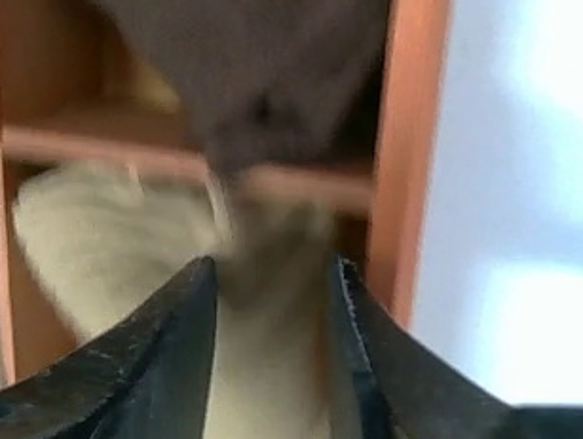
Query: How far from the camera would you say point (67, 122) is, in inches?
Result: 6.6 in
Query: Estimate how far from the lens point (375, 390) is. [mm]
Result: 85 mm
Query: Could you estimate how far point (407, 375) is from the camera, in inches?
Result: 3.5 in
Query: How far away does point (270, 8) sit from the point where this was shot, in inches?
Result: 5.2 in
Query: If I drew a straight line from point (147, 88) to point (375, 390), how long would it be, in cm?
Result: 12.9 cm
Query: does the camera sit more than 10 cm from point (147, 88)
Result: yes
